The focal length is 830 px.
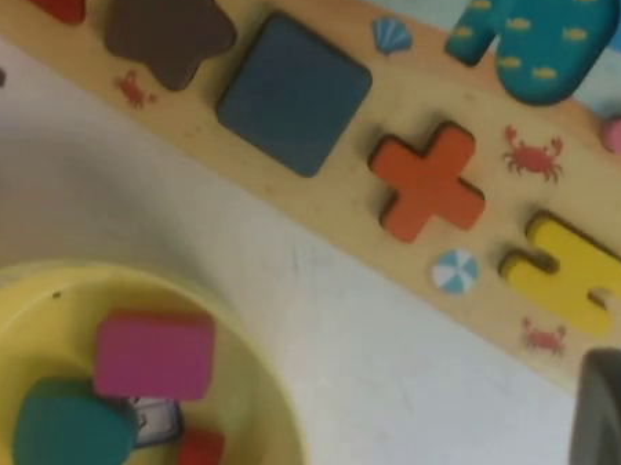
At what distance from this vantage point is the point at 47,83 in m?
0.24

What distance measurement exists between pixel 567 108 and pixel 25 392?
182 millimetres

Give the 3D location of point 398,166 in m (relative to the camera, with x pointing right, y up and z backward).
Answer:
(0.025, 0.019, -0.235)

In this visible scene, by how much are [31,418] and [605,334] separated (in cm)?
17.3

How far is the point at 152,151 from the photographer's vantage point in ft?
0.78

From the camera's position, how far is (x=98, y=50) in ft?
0.76

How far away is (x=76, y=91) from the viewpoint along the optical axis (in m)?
0.23

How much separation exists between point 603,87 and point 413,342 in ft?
0.30

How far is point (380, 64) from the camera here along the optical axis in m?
0.23

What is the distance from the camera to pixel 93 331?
252 mm

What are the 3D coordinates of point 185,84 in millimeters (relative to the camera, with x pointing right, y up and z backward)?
(-34, 40, -229)

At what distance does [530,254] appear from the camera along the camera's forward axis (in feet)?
0.81

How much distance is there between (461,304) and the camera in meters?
0.25

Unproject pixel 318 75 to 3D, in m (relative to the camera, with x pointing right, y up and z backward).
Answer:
(0.002, 0.043, -0.226)

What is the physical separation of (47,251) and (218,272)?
50 millimetres

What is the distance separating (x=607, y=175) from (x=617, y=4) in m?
0.05

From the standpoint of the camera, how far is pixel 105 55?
23.1 cm

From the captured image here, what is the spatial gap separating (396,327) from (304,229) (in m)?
0.04
